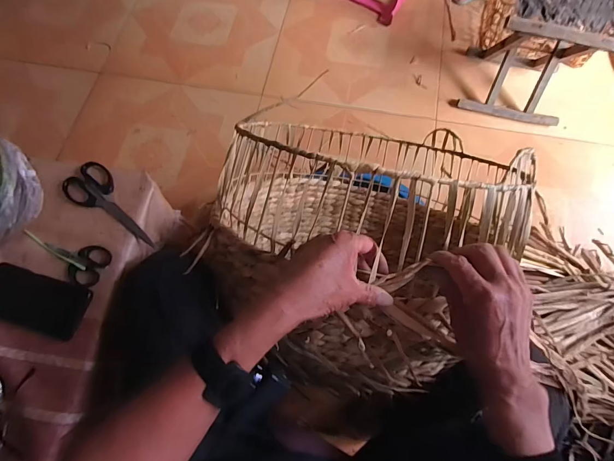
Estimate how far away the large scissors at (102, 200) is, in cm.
57.8
